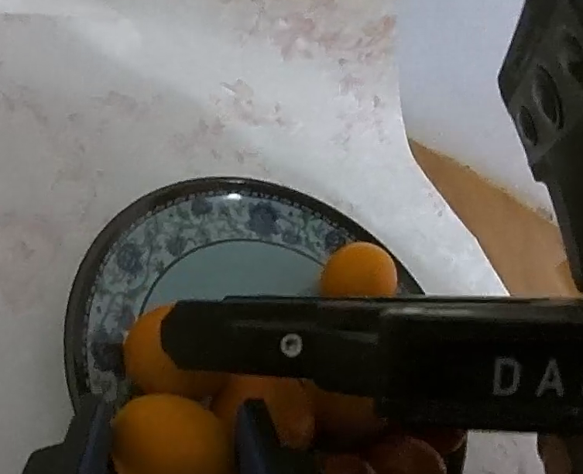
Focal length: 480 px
Query: whats closer to the camera the orange @ [173, 454] or the surface at [197, 7]
Result: The orange @ [173, 454], by the look of it.
Query: Which is nearest the camera out of the surface at [203, 19] and the surface at [42, 255]?
Result: Looks like the surface at [42, 255].
Query: What is the direct line distance between the surface at [186, 54] and the orange @ [173, 454], in cm? A rough figure will do.
Result: I'd say 28 cm.
Query: I'd like the distance from the camera to the surface at [186, 54]. (Unit: cm) A rough figure will do.
Result: It's roughly 31 cm from the lens.
Query: hey which is further back, the surface at [115, 38] or the surface at [222, 279]
Result: I'd go with the surface at [115, 38].
Query: From where this photo was taken, how far away is the surface at [199, 91], in cm? A rough figure will do.
Result: Depth: 29 cm.
